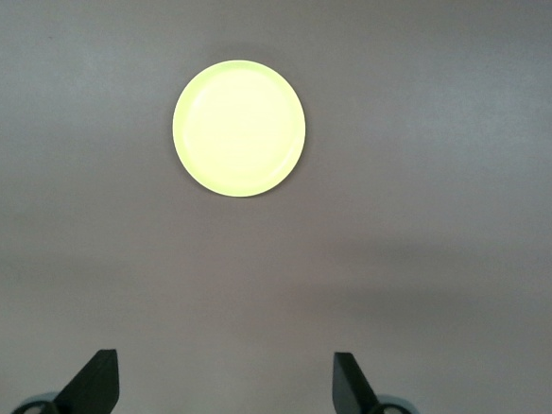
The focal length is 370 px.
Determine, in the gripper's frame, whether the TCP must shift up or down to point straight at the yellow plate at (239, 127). up
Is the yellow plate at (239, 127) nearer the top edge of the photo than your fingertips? yes
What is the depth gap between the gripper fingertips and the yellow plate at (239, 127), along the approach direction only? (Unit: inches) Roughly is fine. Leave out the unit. 15
